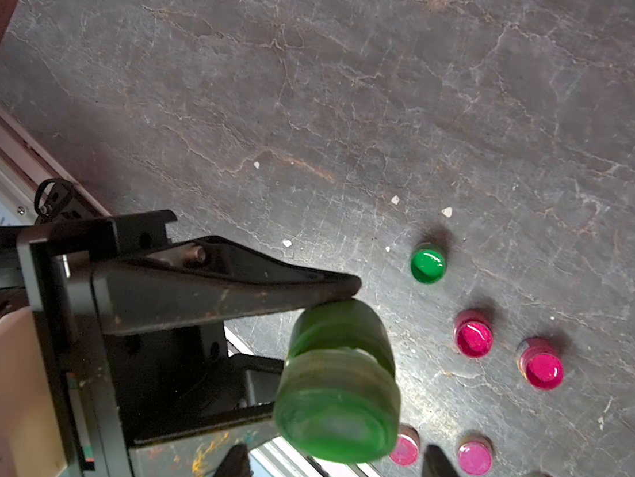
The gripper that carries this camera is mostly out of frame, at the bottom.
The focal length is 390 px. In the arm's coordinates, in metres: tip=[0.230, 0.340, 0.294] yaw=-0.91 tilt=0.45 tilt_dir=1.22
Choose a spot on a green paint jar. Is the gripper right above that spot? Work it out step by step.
Green paint jar: at (336, 408)
Spot straight below the gripper: (348, 456)
Error right in the image ≈ -0.002 m
Error up in the image ≈ 0.013 m
Image right, in the arm's axes = (cos(yaw), sin(yaw)) = (cos(-0.91), sin(-0.91)) = (0.614, -0.790)
Image up, in the arm's axes = (-sin(yaw), cos(yaw)) = (0.790, 0.614)
Move = error right * image right + error up * image up = -0.002 * (0.614, -0.790) + 0.013 * (0.790, 0.614) = (0.009, 0.010) m
Goal = tip + move = (0.230, 0.340) + (0.009, 0.010) = (0.239, 0.350) m
Length of the move = sqrt(0.009^2 + 0.010^2) = 0.013 m
Lined up (within 0.02 m)? 0.013 < 0.02, so yes
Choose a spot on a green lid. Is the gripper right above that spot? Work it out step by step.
Green lid: at (428, 261)
Spot straight below the gripper: (348, 456)
Error right in the image ≈ 0.013 m
Error up in the image ≈ 0.022 m
Image right, in the arm's axes = (cos(yaw), sin(yaw)) = (cos(-0.91), sin(-0.91)) = (0.614, -0.790)
Image up, in the arm's axes = (-sin(yaw), cos(yaw)) = (0.790, 0.614)
Move = error right * image right + error up * image up = 0.013 * (0.614, -0.790) + 0.022 * (0.790, 0.614) = (0.025, 0.003) m
Goal = tip + move = (0.230, 0.340) + (0.025, 0.003) = (0.255, 0.343) m
Length of the move = sqrt(0.025^2 + 0.003^2) = 0.025 m
Lined up (within 0.02 m)? 0.025 >= 0.02, so no
